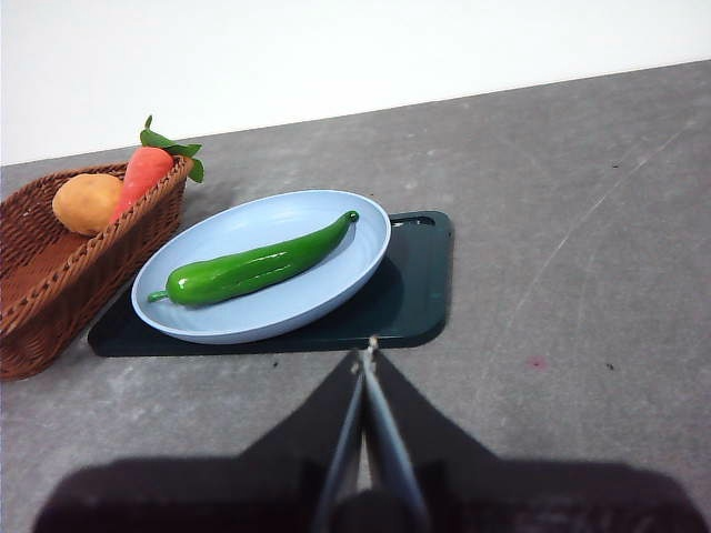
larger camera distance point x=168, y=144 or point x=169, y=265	Point x=168, y=144.
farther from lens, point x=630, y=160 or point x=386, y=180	Point x=386, y=180.
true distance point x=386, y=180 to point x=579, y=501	48.5 centimeters.
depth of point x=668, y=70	62.3 centimeters.
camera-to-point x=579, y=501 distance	5.3 centimeters.
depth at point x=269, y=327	30.5 centimeters.
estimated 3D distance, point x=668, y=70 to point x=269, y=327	60.6 centimeters.
